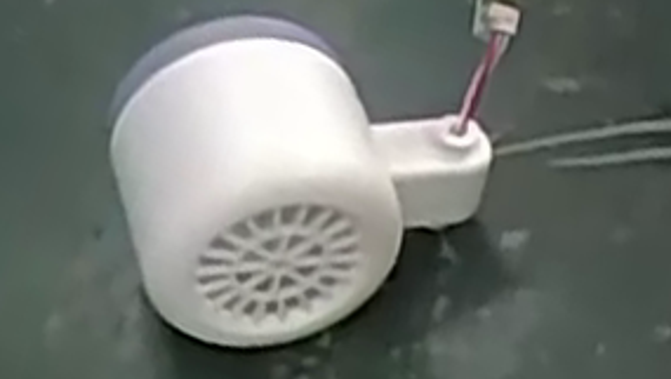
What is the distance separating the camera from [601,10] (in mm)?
433

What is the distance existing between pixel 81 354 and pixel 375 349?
6.8 centimetres

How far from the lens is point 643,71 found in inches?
16.22

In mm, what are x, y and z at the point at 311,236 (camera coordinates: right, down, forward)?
(-5, 10, 346)

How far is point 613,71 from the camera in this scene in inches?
16.43

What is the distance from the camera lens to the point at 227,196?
337mm

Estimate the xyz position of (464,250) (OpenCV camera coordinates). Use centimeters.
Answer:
(3.1, 1.5, 38.5)

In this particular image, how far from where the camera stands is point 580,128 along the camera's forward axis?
406mm

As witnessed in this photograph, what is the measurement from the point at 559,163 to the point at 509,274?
1.40 inches

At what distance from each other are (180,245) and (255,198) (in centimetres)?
2.0

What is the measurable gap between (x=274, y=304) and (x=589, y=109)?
0.103 meters

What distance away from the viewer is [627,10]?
17.00 inches

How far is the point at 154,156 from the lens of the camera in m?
0.348

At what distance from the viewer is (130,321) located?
1.226 ft

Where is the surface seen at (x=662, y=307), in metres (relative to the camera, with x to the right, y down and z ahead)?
(0.075, 0.027, 0.368)

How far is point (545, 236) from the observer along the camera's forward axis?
15.26 inches
